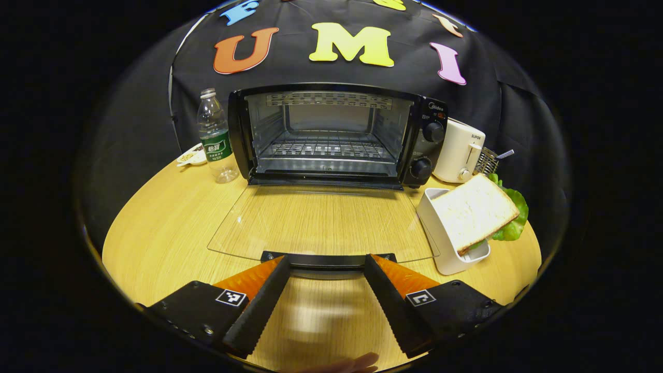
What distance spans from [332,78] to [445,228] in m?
0.619

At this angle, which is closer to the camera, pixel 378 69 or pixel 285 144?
pixel 285 144

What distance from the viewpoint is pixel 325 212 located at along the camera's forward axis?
9.07 inches

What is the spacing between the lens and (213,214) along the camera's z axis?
213 millimetres

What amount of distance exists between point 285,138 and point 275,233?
0.259 metres

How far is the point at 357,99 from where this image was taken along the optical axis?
0.805 ft

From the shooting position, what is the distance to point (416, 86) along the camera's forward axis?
1.510 feet

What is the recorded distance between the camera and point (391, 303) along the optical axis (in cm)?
7.2

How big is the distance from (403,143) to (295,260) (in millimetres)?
223

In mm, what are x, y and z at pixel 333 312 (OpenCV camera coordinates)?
(4, 132, 116)

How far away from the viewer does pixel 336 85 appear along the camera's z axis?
0.165 meters

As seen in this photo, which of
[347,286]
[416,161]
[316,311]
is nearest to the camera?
[316,311]

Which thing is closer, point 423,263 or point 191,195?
point 423,263

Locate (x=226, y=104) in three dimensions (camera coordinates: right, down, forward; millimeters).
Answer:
(-420, -397, 493)

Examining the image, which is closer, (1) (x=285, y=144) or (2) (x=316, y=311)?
(2) (x=316, y=311)

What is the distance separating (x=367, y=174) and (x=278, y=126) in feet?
0.786

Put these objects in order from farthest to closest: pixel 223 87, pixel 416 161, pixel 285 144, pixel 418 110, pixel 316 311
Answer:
1. pixel 223 87
2. pixel 285 144
3. pixel 416 161
4. pixel 418 110
5. pixel 316 311

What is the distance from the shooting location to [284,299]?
0.126 metres

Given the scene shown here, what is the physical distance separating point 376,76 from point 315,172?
0.532 meters

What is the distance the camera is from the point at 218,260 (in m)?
0.150

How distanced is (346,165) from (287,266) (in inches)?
7.51

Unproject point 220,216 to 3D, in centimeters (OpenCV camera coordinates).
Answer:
(-16.6, 4.6, 21.1)

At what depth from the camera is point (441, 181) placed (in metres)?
0.300
